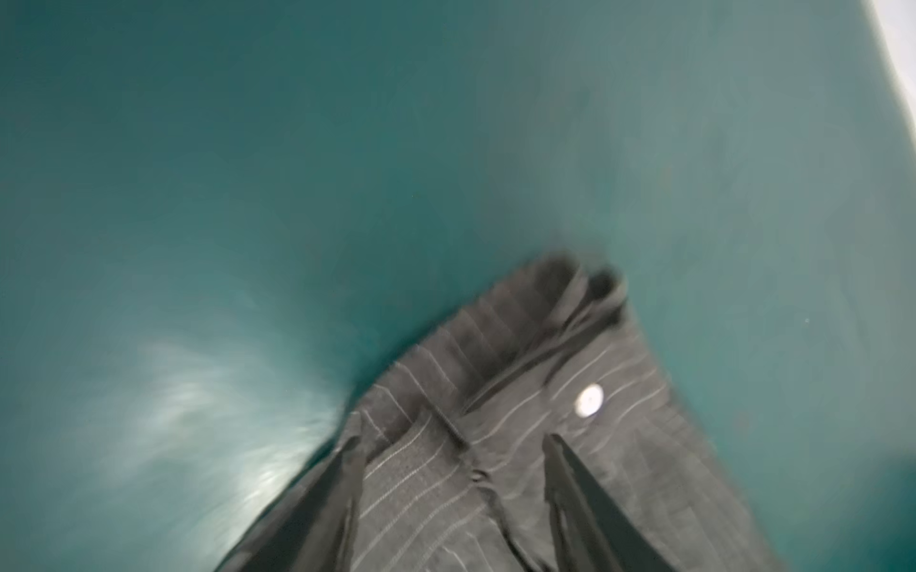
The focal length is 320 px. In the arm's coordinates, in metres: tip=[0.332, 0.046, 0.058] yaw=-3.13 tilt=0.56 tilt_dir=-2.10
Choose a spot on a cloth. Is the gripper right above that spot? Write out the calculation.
Cloth: at (453, 420)
Where the gripper would land: (418, 406)
Error right in the picture ≈ 0.015 m
Error up in the picture ≈ -0.006 m
Picture right, in the arm's axes = (cos(yaw), sin(yaw)) = (cos(-3.13), sin(-3.13)) = (-1.000, -0.012)
Picture up, in the arm's axes = (-sin(yaw), cos(yaw)) = (0.012, -1.000)
Move = error right · picture right + error up · picture up = 0.015 · (-1.000, -0.012) + (-0.006) · (0.012, -1.000) = (-0.015, 0.006) m
New position = tip + move = (0.332, 0.046) + (-0.015, 0.006) = (0.317, 0.052) m
Length of the move = √((-0.015)² + 0.006²) = 0.016 m
Lined up (within 0.02 m)? 0.016 < 0.02, so yes
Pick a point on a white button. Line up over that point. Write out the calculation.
White button: at (589, 400)
Where the gripper would land: (418, 406)
Error right in the picture ≈ 0.075 m
Error up in the picture ≈ 0.000 m
Picture right, in the arm's axes = (cos(yaw), sin(yaw)) = (cos(-3.13), sin(-3.13)) = (-1.000, -0.012)
Picture up, in the arm's axes = (-sin(yaw), cos(yaw)) = (0.012, -1.000)
Move = error right · picture right + error up · picture up = 0.075 · (-1.000, -0.012) + 0.000 · (0.012, -1.000) = (-0.075, -0.001) m
New position = tip + move = (0.332, 0.046) + (-0.075, -0.001) = (0.257, 0.045) m
Length of the move = √((-0.075)² + (-0.001)²) = 0.075 m
Lined up to begin with (within 0.02 m)? 0.075 ≥ 0.02, so no
